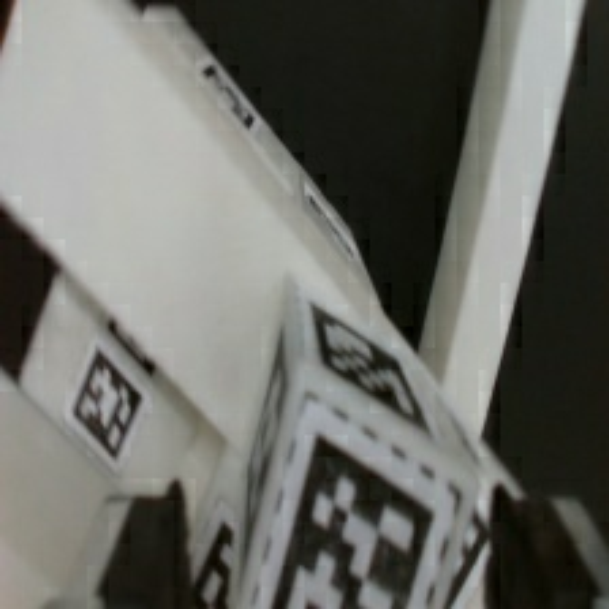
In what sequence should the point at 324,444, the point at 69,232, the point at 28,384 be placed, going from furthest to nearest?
the point at 28,384, the point at 69,232, the point at 324,444

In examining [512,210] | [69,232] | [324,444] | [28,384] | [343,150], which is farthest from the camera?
[343,150]

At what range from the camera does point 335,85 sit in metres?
0.182

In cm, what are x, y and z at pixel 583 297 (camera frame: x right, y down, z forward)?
(12.9, -0.1, 20.2)

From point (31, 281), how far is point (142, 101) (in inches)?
4.81

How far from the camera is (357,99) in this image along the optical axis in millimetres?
183

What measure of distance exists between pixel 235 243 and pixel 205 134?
0.054 feet

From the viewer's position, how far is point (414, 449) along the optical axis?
0.068 meters

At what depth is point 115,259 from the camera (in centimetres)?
10.8

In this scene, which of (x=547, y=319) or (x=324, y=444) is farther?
(x=547, y=319)

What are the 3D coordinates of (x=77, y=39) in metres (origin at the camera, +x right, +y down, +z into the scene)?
(-0.054, -0.034, 0.100)

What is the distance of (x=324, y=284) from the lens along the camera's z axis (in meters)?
0.111

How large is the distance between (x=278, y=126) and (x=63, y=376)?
3.83 inches

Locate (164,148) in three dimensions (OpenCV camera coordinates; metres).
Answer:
(-0.035, -0.021, 0.105)

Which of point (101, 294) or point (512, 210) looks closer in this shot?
point (101, 294)

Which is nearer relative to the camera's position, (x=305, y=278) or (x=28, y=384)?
(x=305, y=278)

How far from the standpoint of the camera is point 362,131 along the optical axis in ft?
0.609

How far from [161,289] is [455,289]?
0.116 metres

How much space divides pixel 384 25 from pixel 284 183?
0.080 meters

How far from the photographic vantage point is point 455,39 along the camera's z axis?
18.2 cm

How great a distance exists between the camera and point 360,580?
0.071 metres

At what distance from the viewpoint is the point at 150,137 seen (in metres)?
0.105
